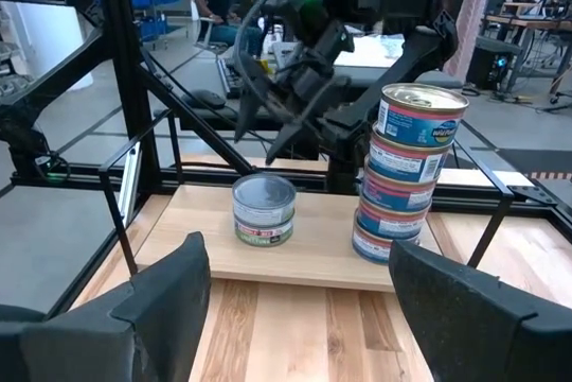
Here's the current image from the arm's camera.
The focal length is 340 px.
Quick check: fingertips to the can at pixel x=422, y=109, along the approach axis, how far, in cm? Approximately 24.2 centimetres
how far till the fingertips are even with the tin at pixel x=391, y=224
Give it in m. Approximately 0.269 metres
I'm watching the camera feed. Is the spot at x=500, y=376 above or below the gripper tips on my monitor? Below
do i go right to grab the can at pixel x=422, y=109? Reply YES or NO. YES
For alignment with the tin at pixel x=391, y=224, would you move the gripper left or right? Right
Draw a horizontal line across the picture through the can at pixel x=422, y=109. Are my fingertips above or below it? Below
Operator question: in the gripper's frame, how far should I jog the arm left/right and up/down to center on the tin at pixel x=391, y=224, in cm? Right 12.8 centimetres and down 11.7 centimetres
